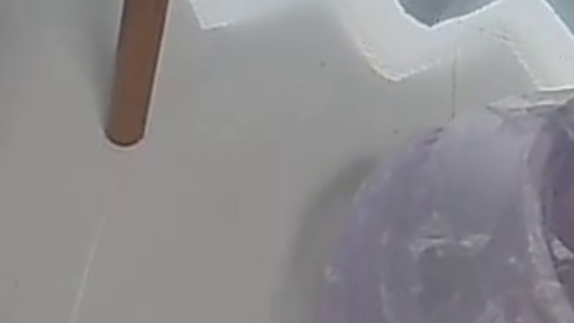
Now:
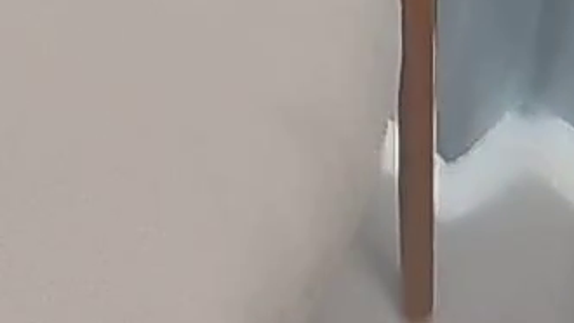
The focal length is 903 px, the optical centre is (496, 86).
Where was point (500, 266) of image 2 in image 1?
[239, 104]
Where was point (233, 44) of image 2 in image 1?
out of view
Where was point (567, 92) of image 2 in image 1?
out of view
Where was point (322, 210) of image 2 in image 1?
out of view
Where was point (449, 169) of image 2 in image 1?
out of view
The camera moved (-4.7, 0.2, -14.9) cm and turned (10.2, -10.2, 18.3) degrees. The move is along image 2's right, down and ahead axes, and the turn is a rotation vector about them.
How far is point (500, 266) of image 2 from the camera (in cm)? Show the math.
In image 1: (239, 104)
Lens distortion: small
Corrected for the turn = (239, 104) rotated by (-10.2, 10.2, -18.3) degrees = (443, 316)
Shift in x = 443 - 500 = -57 px
Pixels from centre = 443 - 496 = -53 px
Depth = (focal length * move right - pixels from centre * move ahead) / shift = (903 * (-4.7) - (-53) * (-14.9)) / (-57) = (-4244.1 - 789.7) / (-57) = -5033.8 / (-57) = 88.3 cm
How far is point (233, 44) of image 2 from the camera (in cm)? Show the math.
In image 1: out of view, so can't triangulate
Depth ~ 33.3 cm
